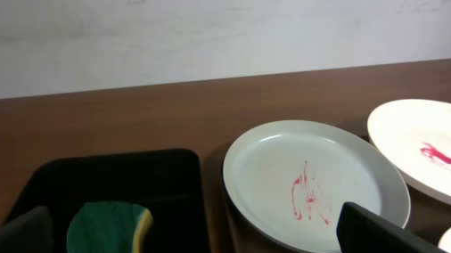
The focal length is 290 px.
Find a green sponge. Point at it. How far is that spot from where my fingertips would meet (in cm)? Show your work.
Where the fingertips would meet: pixel (195, 220), depth ≈ 9.5 cm
Green sponge: pixel (110, 224), depth ≈ 28.0 cm
Ahead = object depth - fingertip depth = 28.0 - 9.5 = 18.5 cm
Right of the fingertips ≈ -8.4 cm
Down from the fingertips ≈ 7.0 cm
Distance = √(ahead² + right² + down²) = √(18.5² + (-8.4)² + 7.0²) = 21.5 cm
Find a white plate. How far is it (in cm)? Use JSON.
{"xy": [299, 159], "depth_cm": 36.3}
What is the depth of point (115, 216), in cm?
28.7
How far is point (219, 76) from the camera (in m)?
0.64
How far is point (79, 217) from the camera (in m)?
0.29
